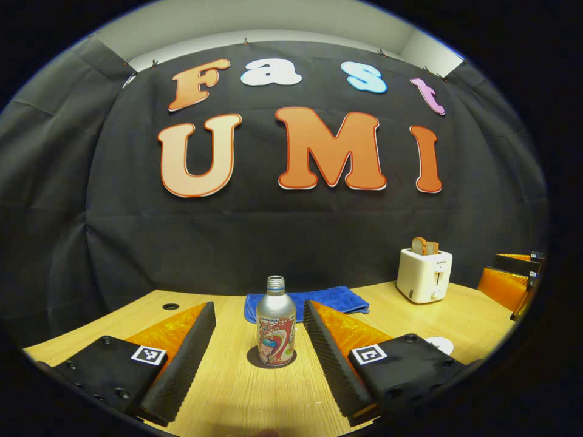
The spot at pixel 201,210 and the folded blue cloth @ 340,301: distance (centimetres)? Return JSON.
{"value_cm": 52.9}
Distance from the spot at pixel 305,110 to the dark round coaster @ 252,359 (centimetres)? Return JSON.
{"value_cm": 78.4}
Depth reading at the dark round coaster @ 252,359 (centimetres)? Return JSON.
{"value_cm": 27.0}
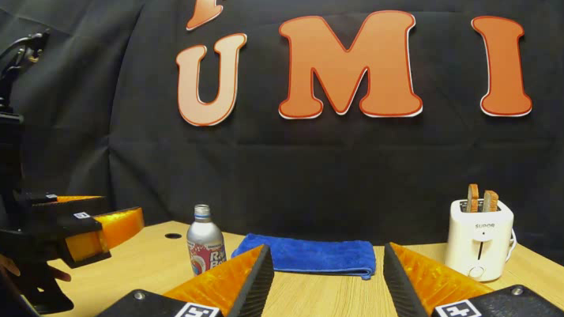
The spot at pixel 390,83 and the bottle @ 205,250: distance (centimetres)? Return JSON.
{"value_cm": 56.7}
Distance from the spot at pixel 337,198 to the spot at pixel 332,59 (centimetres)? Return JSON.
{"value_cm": 41.4}
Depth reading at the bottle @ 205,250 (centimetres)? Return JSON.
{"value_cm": 36.7}
